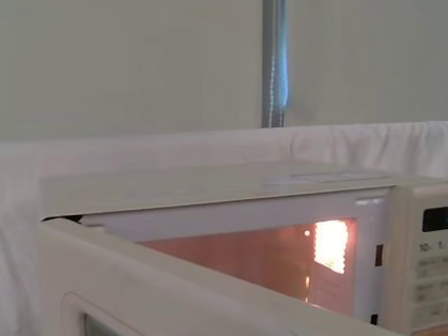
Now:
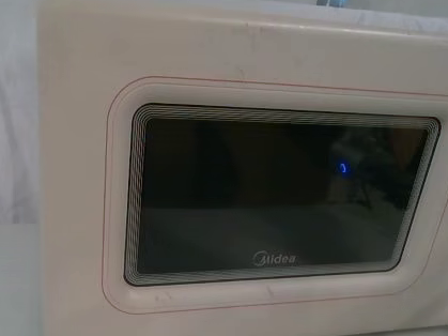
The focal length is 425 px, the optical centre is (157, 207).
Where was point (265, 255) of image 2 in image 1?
out of view
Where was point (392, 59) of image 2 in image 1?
[299, 218]
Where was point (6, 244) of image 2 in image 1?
out of view
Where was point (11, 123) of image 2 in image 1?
[12, 260]
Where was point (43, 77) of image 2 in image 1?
[49, 278]
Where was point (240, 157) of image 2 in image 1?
hidden
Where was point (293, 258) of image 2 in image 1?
out of view
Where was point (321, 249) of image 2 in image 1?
out of view
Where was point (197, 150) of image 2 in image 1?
hidden
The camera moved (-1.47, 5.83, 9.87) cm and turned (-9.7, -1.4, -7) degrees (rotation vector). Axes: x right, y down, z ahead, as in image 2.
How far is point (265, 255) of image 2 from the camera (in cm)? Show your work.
In image 1: out of view, so can't triangulate
Depth ≈ 31.7 cm
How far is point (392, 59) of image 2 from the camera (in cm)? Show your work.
In image 1: (299, 218)
Lens distortion: small
Corrected for the turn = (299, 218) rotated by (9.7, 1.4, 7) degrees = (314, 164)
Disparity in y = 164 − 59 = 105 px
Pixels from centre = 164 − 207 = -43 px
Depth = (focal length × move down − pixels from centre × move ahead) / disparity = (425 × 5.83 − (-43) × 9.87) / 105 = (2477.75 − (-424.41)) / 105 = 2902.16 / 105 = 27.6 cm
